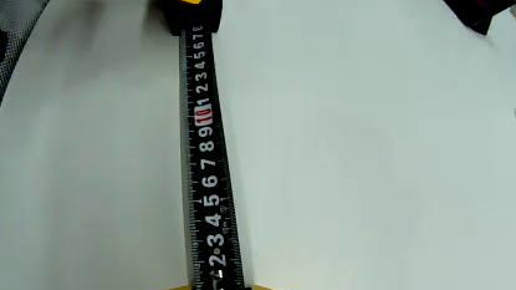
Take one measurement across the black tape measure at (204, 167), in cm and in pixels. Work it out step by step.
Physical size ≈ 2.3 cm
Opposite edges: (184, 170), (228, 164)
Apparent size = sqrt((228 - 184)^2 + (170 - 164)^2) = 44 px
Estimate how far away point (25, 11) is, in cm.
22.0
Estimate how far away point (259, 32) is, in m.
0.194
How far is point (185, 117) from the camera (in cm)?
15.2
